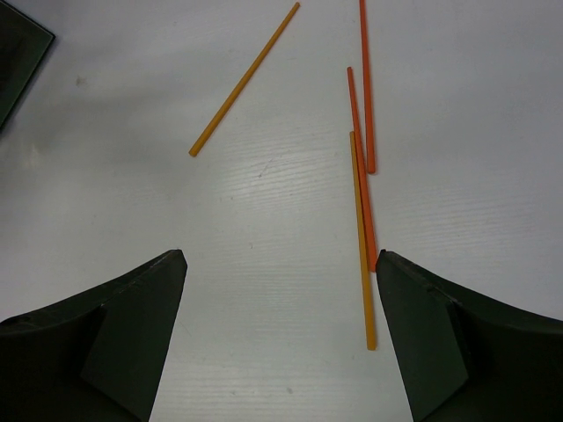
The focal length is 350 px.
> Going from the top of the image toward the bottom, which do you get to later: the orange chopstick at (364, 189) or the yellow-orange chopstick at (230, 101)?
the orange chopstick
> From the camera's viewpoint, should the orange chopstick at (364, 189) be moved left or right to close the sideways gap to the yellow-orange chopstick at (230, 101)?
left
> If the orange chopstick at (364, 189) were reflected across the gripper in the camera view, which side of the gripper would it end up on, right or left?
left
